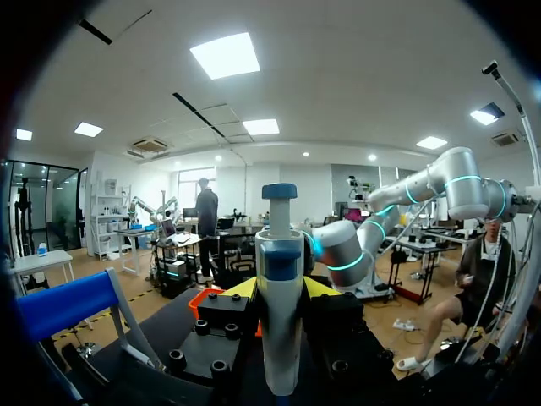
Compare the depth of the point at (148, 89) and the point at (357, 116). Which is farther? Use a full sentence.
In terms of distance to the camera, between the point at (148, 89) and the point at (357, 116) the larger belongs to the point at (357, 116).
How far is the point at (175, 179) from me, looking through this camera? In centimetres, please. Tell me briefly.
The point at (175, 179) is at a depth of 551 centimeters.
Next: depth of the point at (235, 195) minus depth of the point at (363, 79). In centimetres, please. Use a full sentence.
The depth offset of the point at (235, 195) relative to the point at (363, 79) is 379 centimeters.
